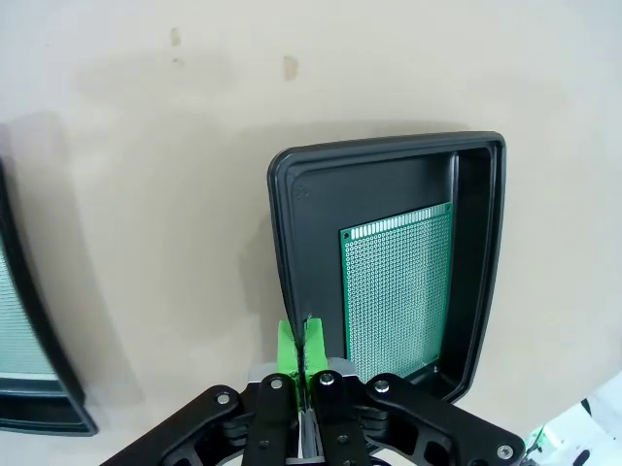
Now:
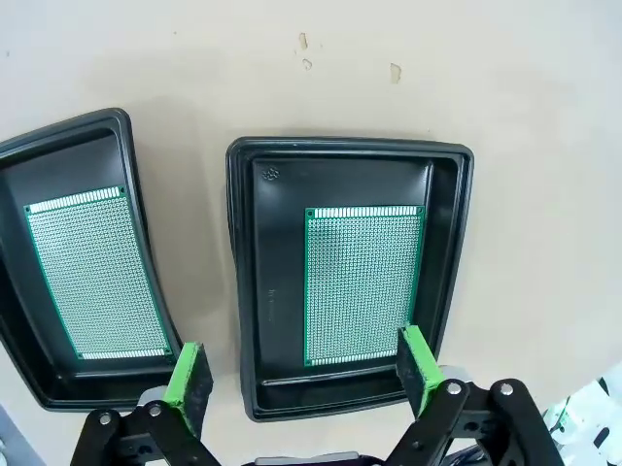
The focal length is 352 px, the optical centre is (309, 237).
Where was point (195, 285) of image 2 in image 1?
[75, 319]
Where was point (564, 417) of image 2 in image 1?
[541, 438]
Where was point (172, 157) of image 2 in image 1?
[38, 182]
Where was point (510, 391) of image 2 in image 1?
on the gripper
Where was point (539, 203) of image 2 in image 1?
hidden
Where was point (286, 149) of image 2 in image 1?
moved
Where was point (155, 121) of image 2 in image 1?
[22, 143]
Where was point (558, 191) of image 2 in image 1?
[522, 208]
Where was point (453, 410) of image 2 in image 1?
on the gripper
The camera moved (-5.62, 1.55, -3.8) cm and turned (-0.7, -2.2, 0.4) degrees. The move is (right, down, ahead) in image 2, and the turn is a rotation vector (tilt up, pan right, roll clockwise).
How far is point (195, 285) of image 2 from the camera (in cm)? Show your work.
Match in image 1: (75, 319)
Lens distortion: too large to triangulate
Estimated depth: about 20.9 cm
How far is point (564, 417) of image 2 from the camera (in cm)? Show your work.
Match in image 1: (541, 438)
Lens distortion: too large to triangulate
Estimated depth: about 60.5 cm
